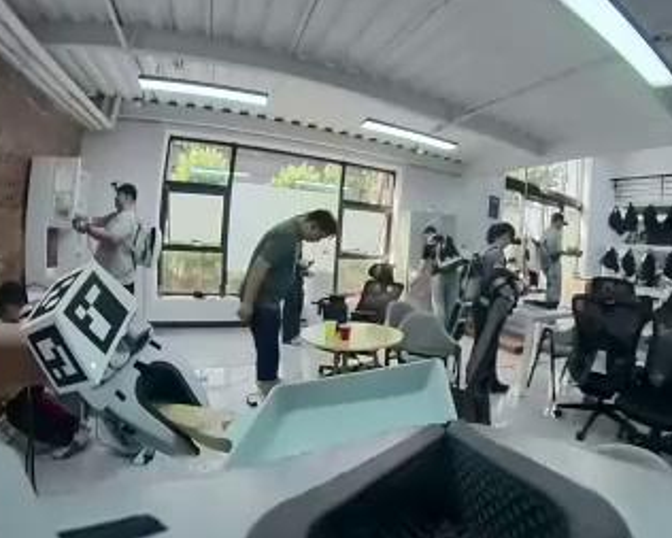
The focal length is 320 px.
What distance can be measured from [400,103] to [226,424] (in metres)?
3.360

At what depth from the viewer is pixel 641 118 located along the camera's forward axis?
83.60 inches

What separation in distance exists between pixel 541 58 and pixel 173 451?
9.845ft

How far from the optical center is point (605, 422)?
1.719m

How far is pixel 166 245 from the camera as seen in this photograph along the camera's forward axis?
4.664 meters

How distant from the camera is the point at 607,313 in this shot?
1.537 meters

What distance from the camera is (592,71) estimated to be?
70.54 inches

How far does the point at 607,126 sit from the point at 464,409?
3.544 meters

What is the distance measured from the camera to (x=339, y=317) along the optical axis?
194.5 cm

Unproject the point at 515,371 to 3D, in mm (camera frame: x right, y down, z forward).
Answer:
(1831, 1116, 2942)

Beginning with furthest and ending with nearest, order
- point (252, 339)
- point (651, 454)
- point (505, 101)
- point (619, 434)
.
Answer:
point (252, 339), point (505, 101), point (619, 434), point (651, 454)

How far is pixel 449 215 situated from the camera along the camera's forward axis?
4.897 meters

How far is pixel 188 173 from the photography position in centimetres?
459.8

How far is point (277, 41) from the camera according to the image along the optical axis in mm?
2513

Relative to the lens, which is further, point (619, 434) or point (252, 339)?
point (252, 339)

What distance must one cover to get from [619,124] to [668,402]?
301.1cm

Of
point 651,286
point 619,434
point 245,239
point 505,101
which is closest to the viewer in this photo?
point 619,434

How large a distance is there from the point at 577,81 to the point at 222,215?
4659mm

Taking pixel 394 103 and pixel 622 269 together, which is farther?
pixel 394 103

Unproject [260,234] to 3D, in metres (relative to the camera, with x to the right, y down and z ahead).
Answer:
(-1.118, -0.493, 4.940)

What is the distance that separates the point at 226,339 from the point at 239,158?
248.0 centimetres

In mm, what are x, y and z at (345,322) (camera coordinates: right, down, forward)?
(52, 322, 1985)

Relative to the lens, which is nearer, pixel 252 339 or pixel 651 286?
pixel 651 286
